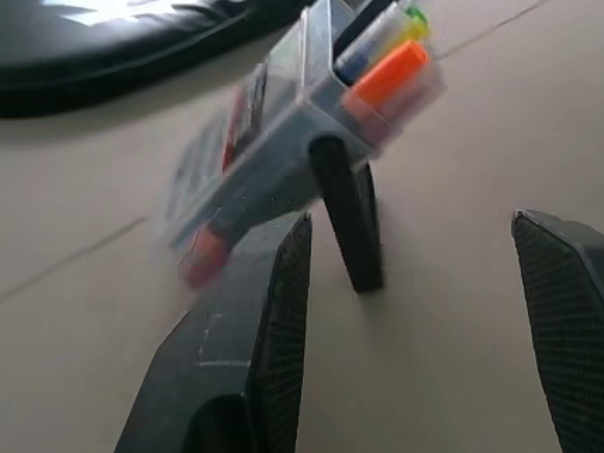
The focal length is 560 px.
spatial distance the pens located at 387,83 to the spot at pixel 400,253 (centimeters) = 9.7
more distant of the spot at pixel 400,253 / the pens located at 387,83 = spot at pixel 400,253
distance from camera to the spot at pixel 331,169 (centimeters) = 18.6
